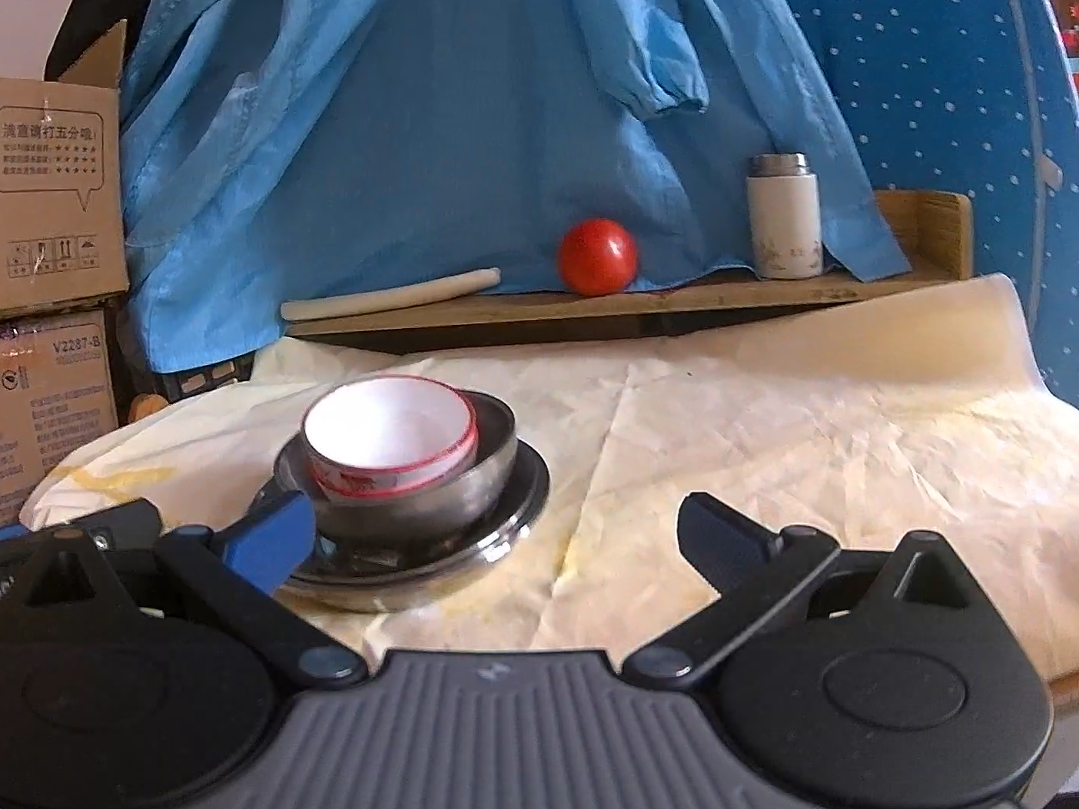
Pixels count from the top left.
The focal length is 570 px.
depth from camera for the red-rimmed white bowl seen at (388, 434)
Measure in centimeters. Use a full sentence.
From where the picture was taken, the red-rimmed white bowl seen at (388, 434) is about 27.6 cm away.

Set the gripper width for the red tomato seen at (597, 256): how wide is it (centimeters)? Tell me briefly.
The red tomato seen at (597, 256) is roughly 6.9 cm across.

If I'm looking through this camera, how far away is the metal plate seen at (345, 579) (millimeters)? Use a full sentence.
From where the picture was taken, the metal plate seen at (345, 579) is about 221 mm away.

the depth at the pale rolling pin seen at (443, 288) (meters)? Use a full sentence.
The camera sees the pale rolling pin seen at (443, 288) at a depth of 0.565 m.

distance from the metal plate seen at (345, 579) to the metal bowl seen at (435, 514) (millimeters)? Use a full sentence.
The metal bowl seen at (435, 514) lies at a distance from the metal plate seen at (345, 579) of about 49 mm.

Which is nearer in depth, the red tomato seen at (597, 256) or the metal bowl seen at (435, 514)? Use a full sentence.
The red tomato seen at (597, 256) and the metal bowl seen at (435, 514) differ in depth, and the closer of them is the metal bowl.

